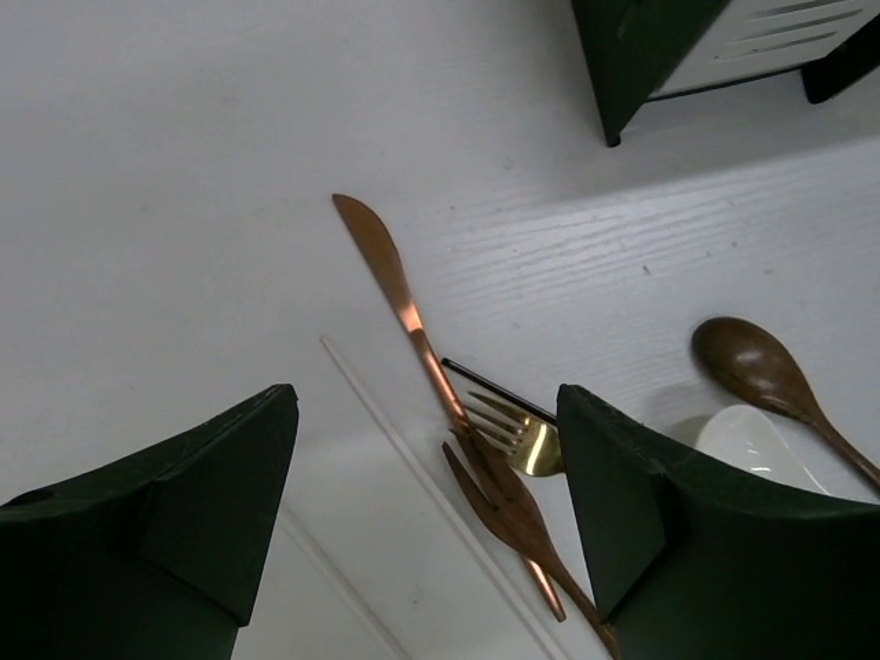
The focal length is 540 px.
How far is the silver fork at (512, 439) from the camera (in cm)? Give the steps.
True span ≈ 2.0 cm
Edge pixels: (505, 454), (525, 413)
Apparent span = √((525 - 505)² + (454 - 413)²) = 46 px
Distance = focal length · true span / apparent span = 540 · 2.0 / 46 = 23.5 cm
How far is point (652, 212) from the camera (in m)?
0.247
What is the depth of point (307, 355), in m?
0.240
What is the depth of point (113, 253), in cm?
24.2
